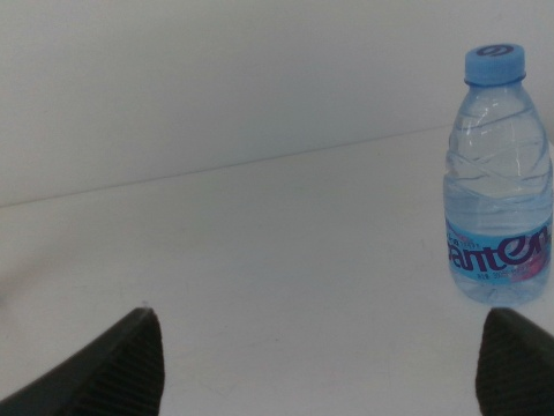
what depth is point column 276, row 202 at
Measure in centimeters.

Around 53.8 centimetres.

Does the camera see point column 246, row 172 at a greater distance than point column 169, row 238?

Yes.

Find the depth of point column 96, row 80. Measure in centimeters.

Around 59.5 centimetres.

